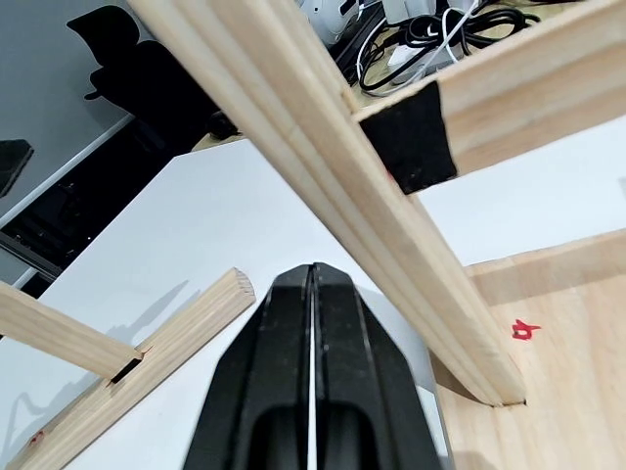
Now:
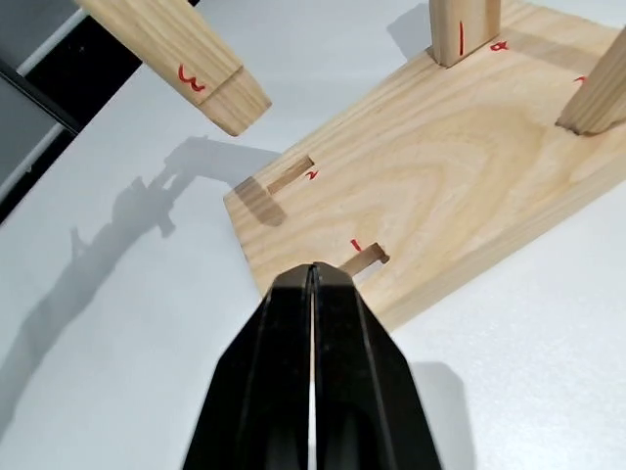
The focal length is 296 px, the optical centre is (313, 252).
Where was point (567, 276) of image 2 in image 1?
out of view
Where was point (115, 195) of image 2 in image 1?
[56, 378]
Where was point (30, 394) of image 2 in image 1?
out of view
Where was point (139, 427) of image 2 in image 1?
out of view
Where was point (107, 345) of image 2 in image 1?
out of view
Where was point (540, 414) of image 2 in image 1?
out of view
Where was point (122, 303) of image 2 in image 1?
out of view
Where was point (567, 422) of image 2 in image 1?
out of view
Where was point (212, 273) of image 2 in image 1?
out of view
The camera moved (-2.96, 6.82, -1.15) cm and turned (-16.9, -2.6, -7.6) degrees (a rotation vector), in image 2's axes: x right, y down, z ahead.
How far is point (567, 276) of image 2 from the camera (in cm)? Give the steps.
Same point in image 1: out of view, so can't triangulate
Depth ≈ 13.2 cm
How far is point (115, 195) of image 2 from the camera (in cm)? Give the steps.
Same point in image 1: (56, 378)
Lens distortion: small
With the camera's turn undone = (56, 378) rotated by (16.9, 2.6, 7.6) degrees = (85, 251)
Disparity in y = 251 − 195 = 56 px
Pixels from centre = 251 − 252 = -1 px
Depth = (focal length × move down − pixels from centre × move ahead) ÷ disparity = (296 × 6.82 − (-1) × (-1.15)) ÷ 56 = (2018.72 − 1.15) ÷ 56 = 2017.57 ÷ 56 = 36.0 cm
